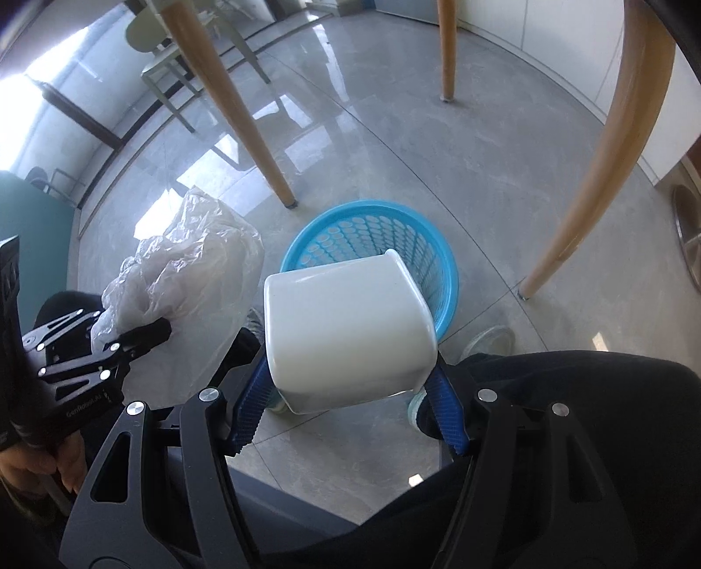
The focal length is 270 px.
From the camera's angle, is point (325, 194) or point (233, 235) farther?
point (325, 194)

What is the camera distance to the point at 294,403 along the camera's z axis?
9.1cm

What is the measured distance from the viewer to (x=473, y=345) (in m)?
0.513

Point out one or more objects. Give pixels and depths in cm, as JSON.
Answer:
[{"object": "white square container", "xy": [346, 333], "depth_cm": 8.9}, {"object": "blue basket", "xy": [373, 245], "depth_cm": 52.7}, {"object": "bag", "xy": [189, 263], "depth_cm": 15.1}, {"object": "wooden legs", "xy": [237, 110], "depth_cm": 36.6}]

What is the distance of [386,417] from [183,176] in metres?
1.166

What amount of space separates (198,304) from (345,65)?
1170 mm

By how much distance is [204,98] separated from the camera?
1119mm

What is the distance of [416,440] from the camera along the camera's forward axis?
0.516 meters

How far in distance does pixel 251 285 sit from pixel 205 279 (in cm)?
3.2

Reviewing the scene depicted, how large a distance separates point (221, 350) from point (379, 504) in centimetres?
63.3

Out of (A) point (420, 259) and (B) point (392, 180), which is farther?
(B) point (392, 180)

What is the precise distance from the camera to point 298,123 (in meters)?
0.835

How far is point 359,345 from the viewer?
0.088 meters

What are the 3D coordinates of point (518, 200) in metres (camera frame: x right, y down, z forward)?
(0.441, -0.203, 0.585)

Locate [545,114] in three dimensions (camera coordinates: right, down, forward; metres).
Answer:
(0.676, -0.567, 0.614)

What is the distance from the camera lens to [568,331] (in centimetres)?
47.9

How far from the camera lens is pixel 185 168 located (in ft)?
3.142

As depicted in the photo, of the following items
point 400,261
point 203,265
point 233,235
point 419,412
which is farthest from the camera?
point 419,412
